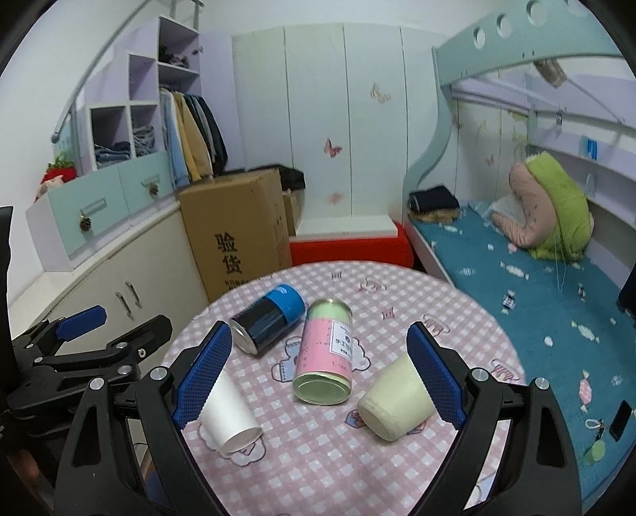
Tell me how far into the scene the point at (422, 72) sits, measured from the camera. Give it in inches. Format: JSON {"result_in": 46.6}
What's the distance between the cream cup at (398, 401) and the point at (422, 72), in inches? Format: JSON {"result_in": 71.7}
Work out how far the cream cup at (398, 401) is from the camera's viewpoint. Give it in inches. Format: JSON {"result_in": 7.5}
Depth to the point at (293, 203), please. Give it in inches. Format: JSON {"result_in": 57.7}
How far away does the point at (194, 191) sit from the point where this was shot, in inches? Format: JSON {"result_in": 38.2}
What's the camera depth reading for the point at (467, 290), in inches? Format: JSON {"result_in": 32.4}
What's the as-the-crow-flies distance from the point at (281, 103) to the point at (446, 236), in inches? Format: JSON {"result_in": 51.9}
